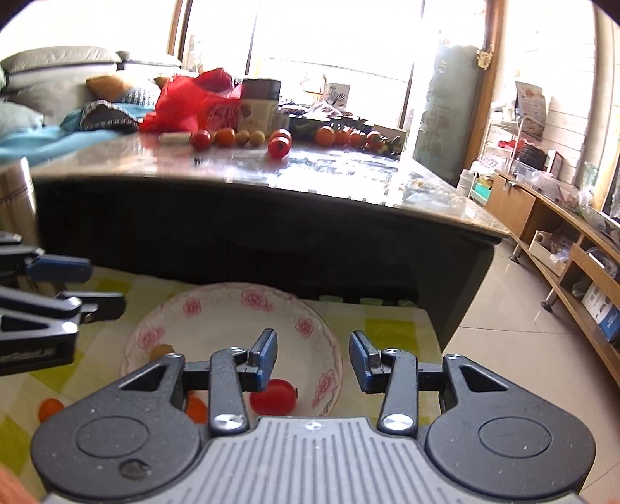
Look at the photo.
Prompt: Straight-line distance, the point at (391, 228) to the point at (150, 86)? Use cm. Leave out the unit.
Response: 143.2

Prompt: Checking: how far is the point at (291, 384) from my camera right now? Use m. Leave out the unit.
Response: 0.227

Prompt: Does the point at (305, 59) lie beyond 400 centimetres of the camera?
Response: No

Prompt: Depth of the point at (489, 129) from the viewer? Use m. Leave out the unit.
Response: 1.735

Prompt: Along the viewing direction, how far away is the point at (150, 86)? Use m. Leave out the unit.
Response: 1.035

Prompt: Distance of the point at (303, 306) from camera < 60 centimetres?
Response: Yes

